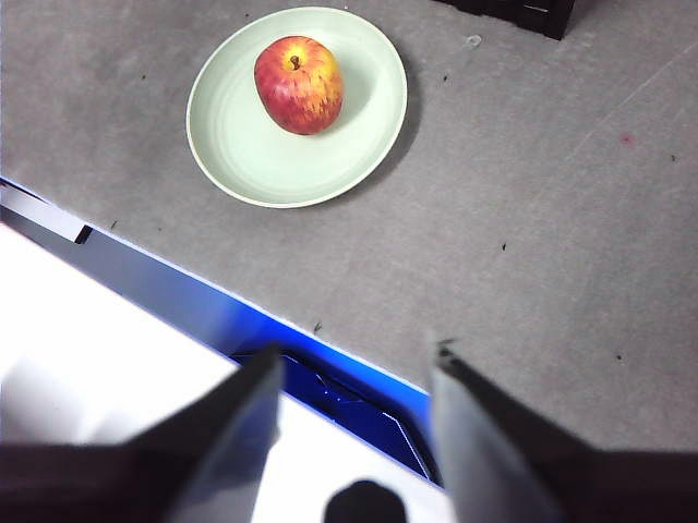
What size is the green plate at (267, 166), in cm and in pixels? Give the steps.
Physical size ≈ 19.7 cm
Endpoints: (195, 158), (398, 57)
Size in the image = √((398 − 195)² + (158 − 57)²) = 227 px
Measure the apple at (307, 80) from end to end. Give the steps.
Physical size ≈ 6.7 cm
Endpoints: (263, 103), (338, 66)
Size in the image = √((338 − 263)² + (103 − 66)²) = 84 px
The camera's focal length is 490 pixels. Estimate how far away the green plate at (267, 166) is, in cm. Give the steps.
Depth = focal length × physical size ÷ size in the image = 490 × 19.7 ÷ 227 = 42.5 cm
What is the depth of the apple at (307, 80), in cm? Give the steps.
Depth = focal length × physical size ÷ size in the image = 490 × 6.7 ÷ 84 = 39.1 cm
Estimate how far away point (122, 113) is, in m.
0.49
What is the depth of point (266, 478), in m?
0.36
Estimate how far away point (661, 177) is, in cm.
38.3
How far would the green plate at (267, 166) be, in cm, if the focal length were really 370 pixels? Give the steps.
Depth = focal length × physical size ÷ size in the image = 370 × 19.7 ÷ 227 = 32.1 cm
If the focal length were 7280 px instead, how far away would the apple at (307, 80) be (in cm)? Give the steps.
Depth = focal length × physical size ÷ size in the image = 7280 × 6.7 ÷ 84 = 580.7 cm
